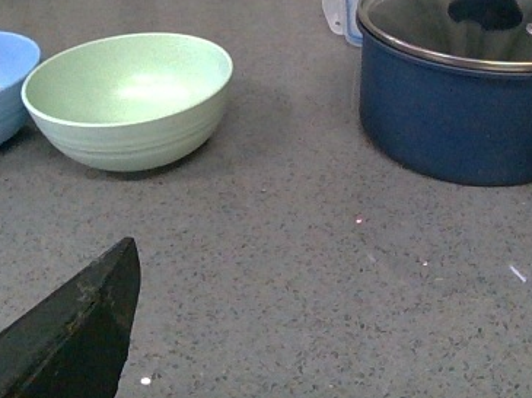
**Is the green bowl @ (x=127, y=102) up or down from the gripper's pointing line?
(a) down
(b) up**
(a) down

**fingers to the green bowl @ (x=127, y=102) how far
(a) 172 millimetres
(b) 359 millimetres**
(b) 359 millimetres

